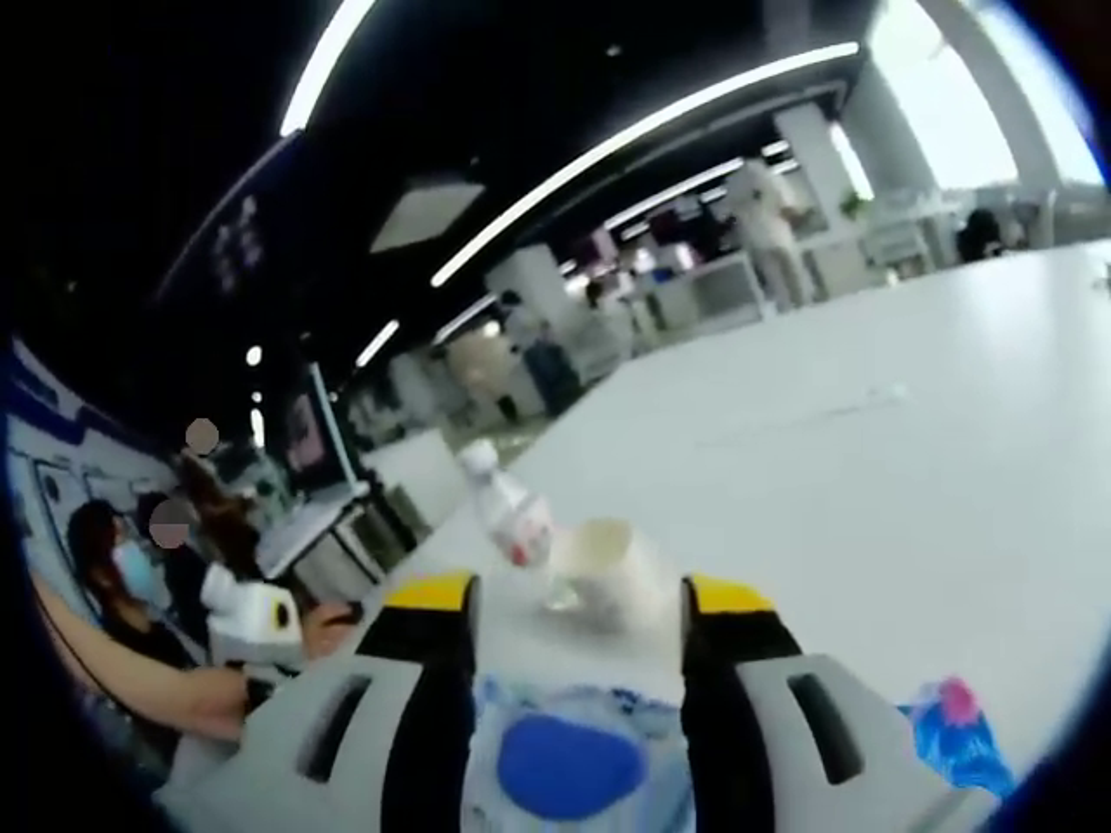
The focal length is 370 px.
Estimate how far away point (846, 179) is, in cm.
310.4
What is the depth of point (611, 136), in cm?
297.8
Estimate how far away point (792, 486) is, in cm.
31.9
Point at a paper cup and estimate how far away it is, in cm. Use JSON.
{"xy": [608, 563], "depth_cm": 24.1}
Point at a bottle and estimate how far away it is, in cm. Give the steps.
Location: (514, 516)
Edge pixels: (481, 520), (529, 490)
Size in pixels = √((529 − 481)² + (520 − 490)²) = 57 px
True size ≈ 4.8 cm
Distance from the camera = focal length × true size ÷ size in pixels = 370 × 4.8 ÷ 57 = 31.2 cm
